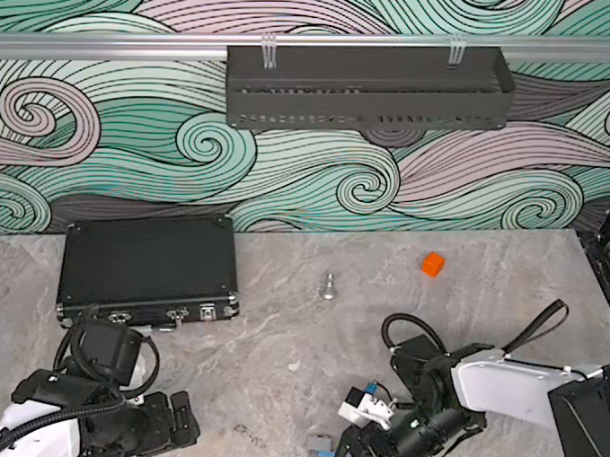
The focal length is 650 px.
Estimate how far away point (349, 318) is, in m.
1.12
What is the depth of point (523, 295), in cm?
115.1
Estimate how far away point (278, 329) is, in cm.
110.3
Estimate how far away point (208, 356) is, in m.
1.07
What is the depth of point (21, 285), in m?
1.17
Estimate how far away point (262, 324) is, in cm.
110.9
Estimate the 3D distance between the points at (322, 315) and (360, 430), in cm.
31.6
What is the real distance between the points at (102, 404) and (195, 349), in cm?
46.5
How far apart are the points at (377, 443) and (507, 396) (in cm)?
21.2
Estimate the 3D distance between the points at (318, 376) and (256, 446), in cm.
15.6
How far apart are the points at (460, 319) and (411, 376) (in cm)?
30.6
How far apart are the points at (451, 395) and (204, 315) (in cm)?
46.8
